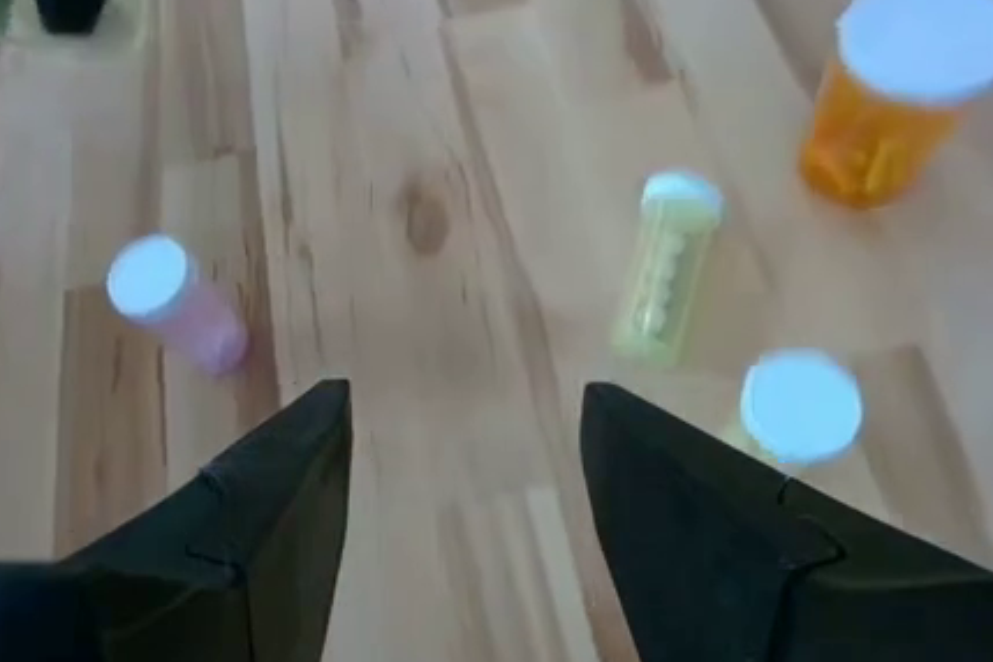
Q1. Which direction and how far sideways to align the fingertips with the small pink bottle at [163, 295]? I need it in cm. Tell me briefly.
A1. Roughly 8.6 cm to the left.

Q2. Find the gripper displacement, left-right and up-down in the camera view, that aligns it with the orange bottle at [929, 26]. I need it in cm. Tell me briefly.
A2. I'd say 13.8 cm to the right and 5.3 cm up.

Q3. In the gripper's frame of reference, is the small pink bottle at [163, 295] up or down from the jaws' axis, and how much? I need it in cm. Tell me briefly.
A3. Move the gripper 2.4 cm down.

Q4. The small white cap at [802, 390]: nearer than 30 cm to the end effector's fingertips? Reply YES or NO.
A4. YES

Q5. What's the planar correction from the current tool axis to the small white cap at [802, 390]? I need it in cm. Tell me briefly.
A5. It's 8.3 cm to the right and 2.9 cm down.

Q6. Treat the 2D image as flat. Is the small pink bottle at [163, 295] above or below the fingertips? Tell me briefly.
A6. In the 2D image, the small pink bottle at [163, 295] is above the fingertips.

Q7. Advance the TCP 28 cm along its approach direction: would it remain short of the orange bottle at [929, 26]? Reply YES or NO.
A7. NO

